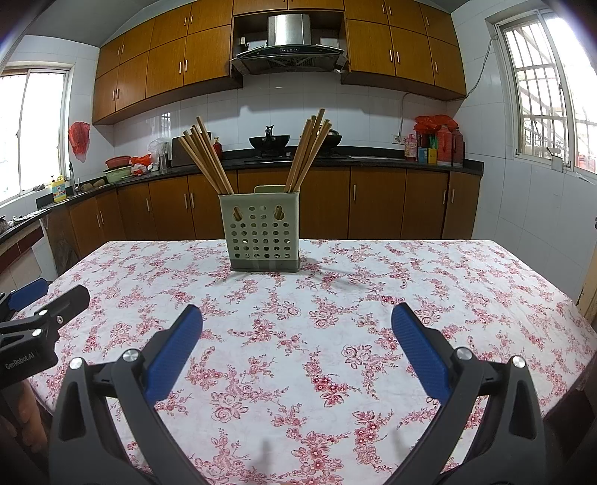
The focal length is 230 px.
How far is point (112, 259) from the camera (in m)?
0.438
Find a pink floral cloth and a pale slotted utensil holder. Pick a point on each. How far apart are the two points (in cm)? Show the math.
Pink floral cloth: pixel (297, 384), depth ≈ 19.5 cm
Pale slotted utensil holder: pixel (262, 241), depth ≈ 38.1 cm
Offset in the image plane ≈ 15.4 cm
Depth offset = 38.1 − 19.5 = 18.6 cm
Total distance = √(offset in the image plane² + depth offset²) = √(15.4² + 18.6²) = 24.1 cm
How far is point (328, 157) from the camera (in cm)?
148.6
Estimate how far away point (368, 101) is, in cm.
169.3
